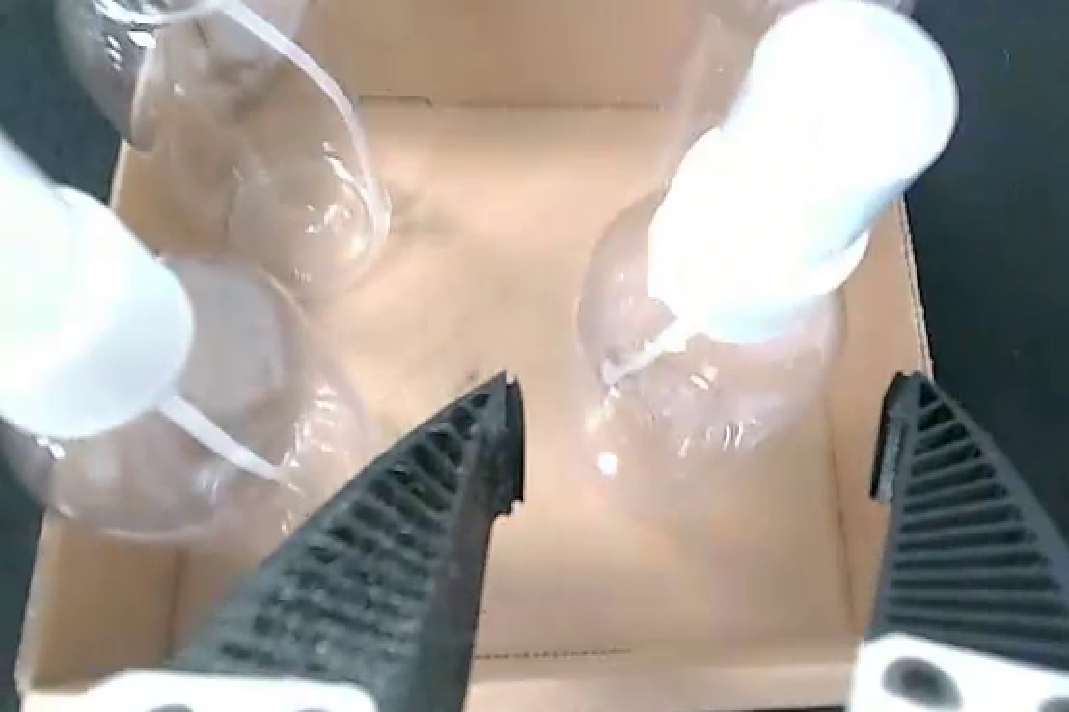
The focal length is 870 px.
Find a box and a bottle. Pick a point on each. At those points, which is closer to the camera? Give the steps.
Box: pixel (512, 70), depth ≈ 21.9 cm
Bottle: pixel (186, 6), depth ≈ 12.5 cm
Depths: 12.5 < 21.9
Closer to the camera: bottle
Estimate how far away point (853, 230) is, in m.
0.081
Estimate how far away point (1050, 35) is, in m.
0.251
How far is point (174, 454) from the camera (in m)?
0.110
